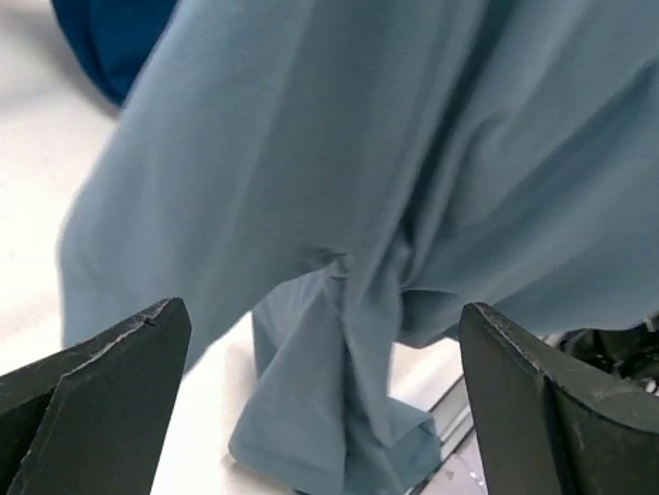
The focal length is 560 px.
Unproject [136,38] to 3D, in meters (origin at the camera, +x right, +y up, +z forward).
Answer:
(-0.195, 0.211, 0.563)

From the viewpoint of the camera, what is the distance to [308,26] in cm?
15.7

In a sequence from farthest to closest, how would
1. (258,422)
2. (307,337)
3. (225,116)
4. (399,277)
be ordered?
(258,422)
(307,337)
(399,277)
(225,116)

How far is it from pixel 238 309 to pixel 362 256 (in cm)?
5.6

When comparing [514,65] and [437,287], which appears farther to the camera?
[437,287]

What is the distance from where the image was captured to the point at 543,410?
0.086 m

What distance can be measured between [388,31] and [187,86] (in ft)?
0.205

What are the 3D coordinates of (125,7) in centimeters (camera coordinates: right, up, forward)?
(-20.1, 23.6, 54.8)

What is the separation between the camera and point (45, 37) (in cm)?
63.8

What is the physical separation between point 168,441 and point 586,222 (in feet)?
1.212

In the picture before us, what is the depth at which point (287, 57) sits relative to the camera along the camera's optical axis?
0.523 feet

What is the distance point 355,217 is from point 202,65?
8.6 cm

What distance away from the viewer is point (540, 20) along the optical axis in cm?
16.4

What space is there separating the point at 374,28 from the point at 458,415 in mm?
466

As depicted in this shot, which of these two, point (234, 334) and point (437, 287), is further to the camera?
point (234, 334)

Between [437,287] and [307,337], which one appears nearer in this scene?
[437,287]

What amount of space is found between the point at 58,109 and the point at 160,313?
0.542 m

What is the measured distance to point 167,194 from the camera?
177mm

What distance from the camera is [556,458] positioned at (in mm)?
81

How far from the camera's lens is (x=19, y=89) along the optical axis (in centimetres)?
58.7

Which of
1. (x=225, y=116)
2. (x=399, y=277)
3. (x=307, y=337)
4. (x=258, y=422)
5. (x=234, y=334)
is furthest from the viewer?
(x=234, y=334)

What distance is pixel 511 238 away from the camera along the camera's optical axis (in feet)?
0.739

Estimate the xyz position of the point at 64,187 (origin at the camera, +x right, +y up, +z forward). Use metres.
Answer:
(-0.258, 0.058, 0.543)
